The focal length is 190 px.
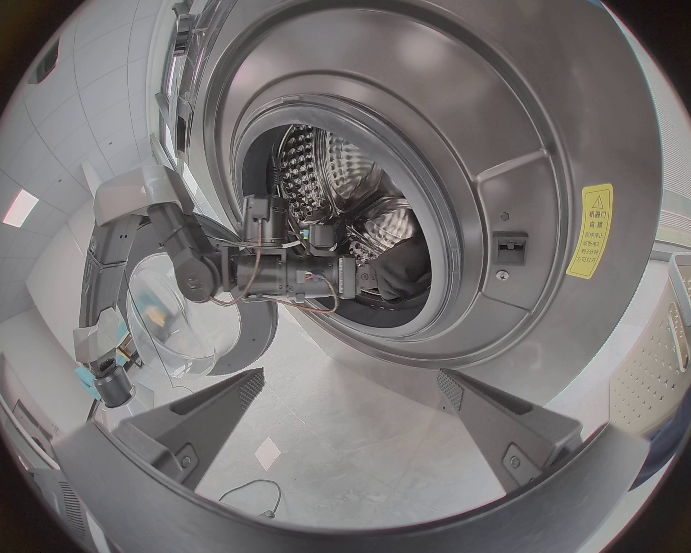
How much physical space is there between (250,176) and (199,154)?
0.128 m

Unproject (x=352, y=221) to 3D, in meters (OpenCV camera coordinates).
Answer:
(0.021, -0.167, 0.562)

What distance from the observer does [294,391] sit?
59.5cm

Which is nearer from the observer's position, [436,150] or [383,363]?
[436,150]

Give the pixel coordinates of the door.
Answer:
(174, 323)

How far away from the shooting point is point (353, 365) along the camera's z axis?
51.4 cm

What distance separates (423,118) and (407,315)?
0.726 feet

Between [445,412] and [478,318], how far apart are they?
0.386m

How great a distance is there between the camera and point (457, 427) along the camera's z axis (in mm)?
322

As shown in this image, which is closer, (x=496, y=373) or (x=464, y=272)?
(x=464, y=272)

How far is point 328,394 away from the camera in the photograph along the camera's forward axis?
54.0 centimetres

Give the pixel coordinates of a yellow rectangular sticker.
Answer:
[590,231]

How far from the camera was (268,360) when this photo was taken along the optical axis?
77.7cm

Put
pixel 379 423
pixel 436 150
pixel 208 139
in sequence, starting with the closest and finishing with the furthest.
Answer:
pixel 436 150, pixel 208 139, pixel 379 423

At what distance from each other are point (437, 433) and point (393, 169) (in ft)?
1.729

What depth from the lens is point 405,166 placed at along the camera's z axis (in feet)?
0.320

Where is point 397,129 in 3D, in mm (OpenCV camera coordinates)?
(30, -84, 88)

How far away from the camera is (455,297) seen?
0.142m

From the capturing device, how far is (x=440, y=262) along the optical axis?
0.127 m
